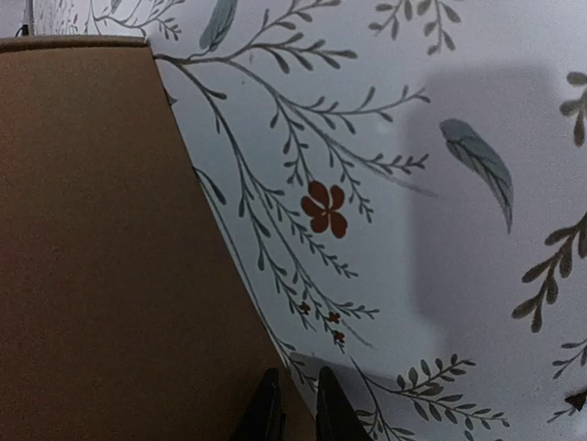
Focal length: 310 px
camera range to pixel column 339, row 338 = 8.6 cm
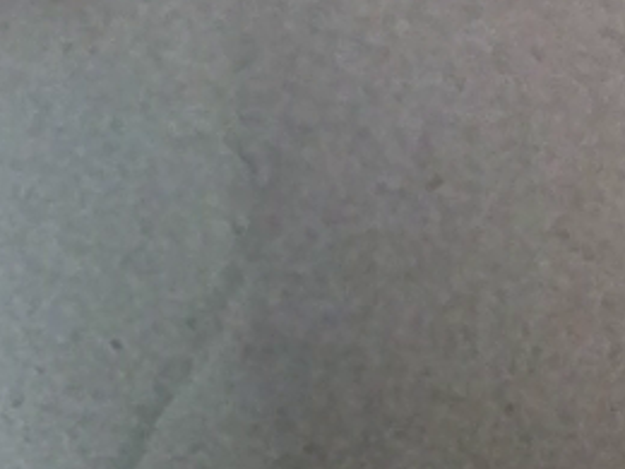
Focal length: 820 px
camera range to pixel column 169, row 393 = 6.2 cm
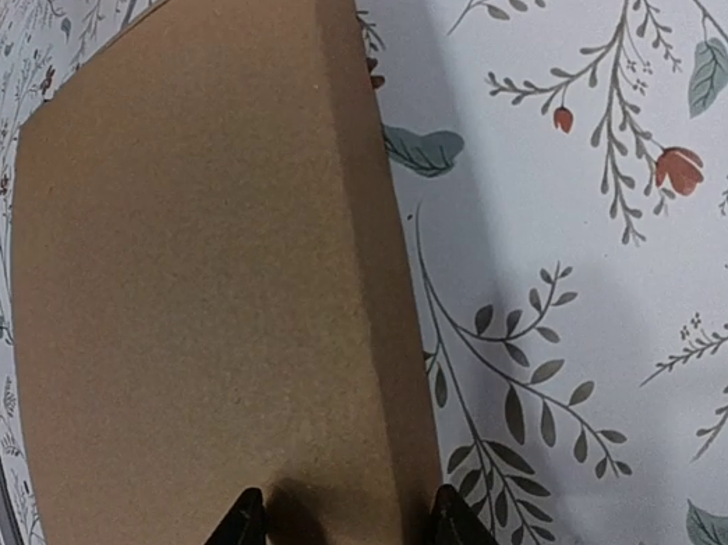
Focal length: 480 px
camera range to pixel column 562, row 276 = 10.2 cm
